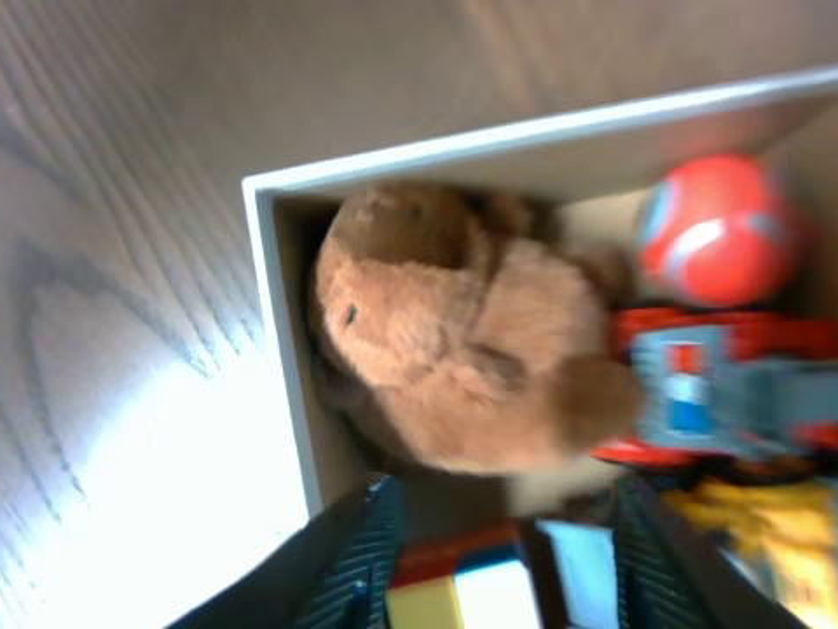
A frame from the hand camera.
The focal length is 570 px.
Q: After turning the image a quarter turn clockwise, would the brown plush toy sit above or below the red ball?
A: above
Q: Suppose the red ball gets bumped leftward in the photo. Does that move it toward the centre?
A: yes
